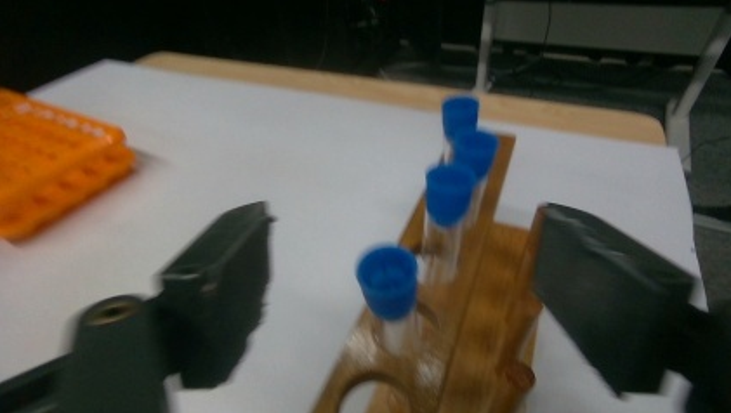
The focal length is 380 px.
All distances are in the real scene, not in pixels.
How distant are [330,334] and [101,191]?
0.278 metres

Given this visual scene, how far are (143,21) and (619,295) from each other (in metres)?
1.528

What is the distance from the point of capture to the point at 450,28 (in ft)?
6.623

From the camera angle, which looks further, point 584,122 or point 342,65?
point 342,65

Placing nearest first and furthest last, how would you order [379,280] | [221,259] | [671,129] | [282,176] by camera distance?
[221,259] < [379,280] < [282,176] < [671,129]

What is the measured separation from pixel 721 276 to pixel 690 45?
2.788 feet

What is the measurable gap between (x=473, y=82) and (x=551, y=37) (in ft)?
1.310

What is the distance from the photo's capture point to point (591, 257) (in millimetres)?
72

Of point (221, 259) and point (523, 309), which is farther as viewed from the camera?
point (523, 309)

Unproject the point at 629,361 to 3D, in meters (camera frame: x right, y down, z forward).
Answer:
(0.045, 0.027, 0.064)

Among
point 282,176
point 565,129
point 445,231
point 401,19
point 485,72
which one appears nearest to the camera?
point 445,231

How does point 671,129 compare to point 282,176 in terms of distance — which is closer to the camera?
point 282,176

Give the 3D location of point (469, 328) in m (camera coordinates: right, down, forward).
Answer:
(0.056, 0.066, 0.204)

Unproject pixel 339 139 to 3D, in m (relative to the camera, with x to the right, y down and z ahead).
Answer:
(-0.027, -0.068, 0.385)

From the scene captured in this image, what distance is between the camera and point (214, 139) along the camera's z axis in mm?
408

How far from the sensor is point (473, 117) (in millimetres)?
160

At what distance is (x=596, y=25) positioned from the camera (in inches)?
54.39

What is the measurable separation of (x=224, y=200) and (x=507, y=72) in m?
1.818

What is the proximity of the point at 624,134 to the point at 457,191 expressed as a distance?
356 mm

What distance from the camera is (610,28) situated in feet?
4.495

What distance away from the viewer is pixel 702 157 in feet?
4.155

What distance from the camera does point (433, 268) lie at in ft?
0.488

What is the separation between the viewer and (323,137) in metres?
0.390
